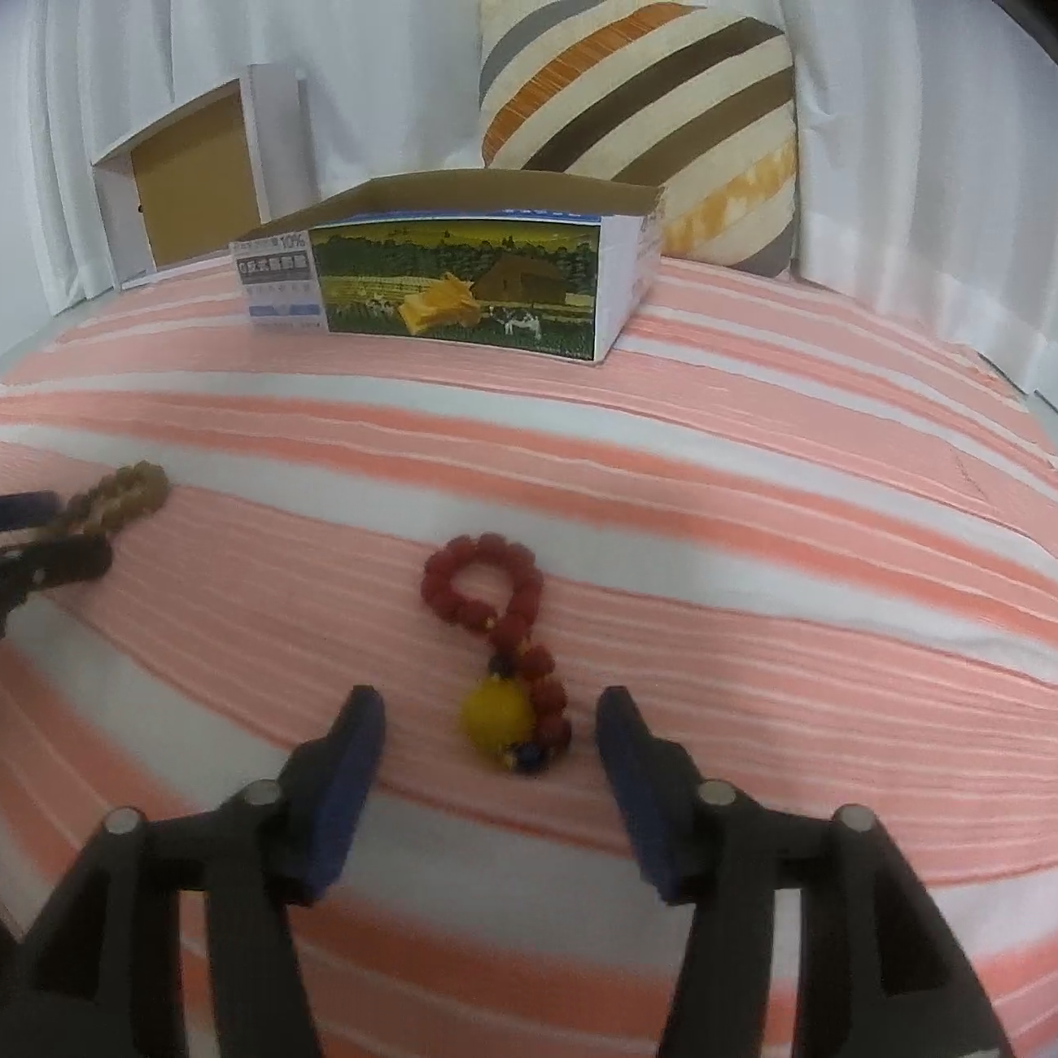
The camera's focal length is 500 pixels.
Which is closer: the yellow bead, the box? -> The yellow bead
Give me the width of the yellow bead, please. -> 0.017 m
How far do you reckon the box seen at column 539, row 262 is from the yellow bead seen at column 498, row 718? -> 0.222 m
